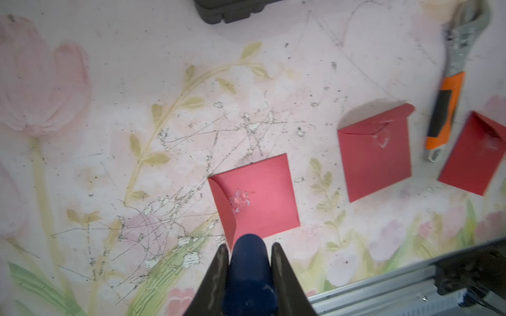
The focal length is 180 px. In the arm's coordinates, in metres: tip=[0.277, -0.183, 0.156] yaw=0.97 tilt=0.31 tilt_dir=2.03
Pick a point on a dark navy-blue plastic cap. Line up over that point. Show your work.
Dark navy-blue plastic cap: pixel (248, 273)
Going straight down, the gripper lands at: (249, 254)
Gap right in the picture ≈ -0.003 m
Gap up in the picture ≈ 0.006 m (measured in the arm's xy plane; from this camera angle, the point appears below the landing spot)
Picture right, in the arm's axes = (cos(yaw), sin(yaw)) = (cos(0.97), sin(0.97)) = (0.565, 0.825)
Picture up, in the arm's axes = (-sin(yaw), cos(yaw)) = (-0.825, 0.565)
Move = gap right × picture right + gap up × picture up = -0.003 × (0.565, 0.825) + 0.006 × (-0.825, 0.565) = (-0.007, 0.001) m
Target = tip + move = (0.277, -0.183) + (-0.007, 0.001) = (0.270, -0.182) m
Distance to move = √((-0.007)² + 0.001²) = 0.007 m
Already lined up (within 0.02 m)? 0.007 < 0.02, so yes
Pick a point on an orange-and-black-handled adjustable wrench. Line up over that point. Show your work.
Orange-and-black-handled adjustable wrench: pixel (443, 114)
Going straight down, the gripper lands at: (249, 254)
Gap right in the picture ≈ 0.296 m
Gap up in the picture ≈ 0.068 m
Picture right, in the arm's axes = (cos(yaw), sin(yaw)) = (cos(0.97), sin(0.97)) = (0.565, 0.825)
Picture up, in the arm's axes = (-sin(yaw), cos(yaw)) = (-0.825, 0.565)
Move = gap right × picture right + gap up × picture up = 0.296 × (0.565, 0.825) + 0.068 × (-0.825, 0.565) = (0.111, 0.283) m
Target = tip + move = (0.277, -0.183) + (0.111, 0.283) = (0.388, 0.100) m
Distance to move = √(0.111² + 0.283²) = 0.304 m
Already lined up (within 0.02 m)? 0.304 ≥ 0.02, so no
